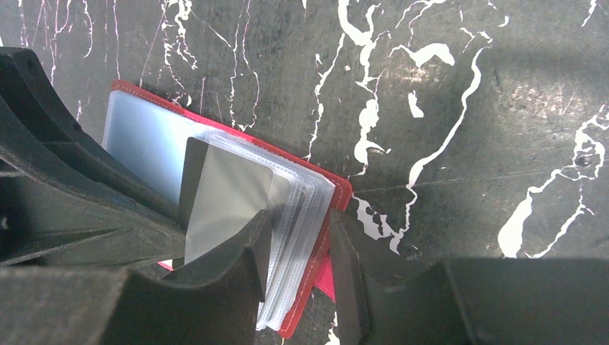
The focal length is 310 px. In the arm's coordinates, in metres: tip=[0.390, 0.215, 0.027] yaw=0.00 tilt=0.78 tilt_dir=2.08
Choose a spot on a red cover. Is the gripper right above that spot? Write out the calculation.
Red cover: pixel (343, 190)
Going straight down, the gripper lands at: (288, 212)
Gap right in the picture ≈ 0.023 m
Gap up in the picture ≈ 0.011 m
Picture right, in the arm's axes = (cos(yaw), sin(yaw)) = (cos(0.00), sin(0.00)) = (1.000, 0.000)
Picture up, in the arm's axes = (-sin(yaw), cos(yaw)) = (0.000, 1.000)
Move = gap right · picture right + gap up · picture up = 0.023 · (1.000, 0.000) + 0.011 · (0.000, 1.000) = (0.023, 0.011) m
Goal = tip + move = (0.390, 0.215) + (0.023, 0.011) = (0.413, 0.226) m
Length of the move = √(0.023² + 0.011²) = 0.025 m
Lined up (within 0.02 m)? 0.025 ≥ 0.02, so no
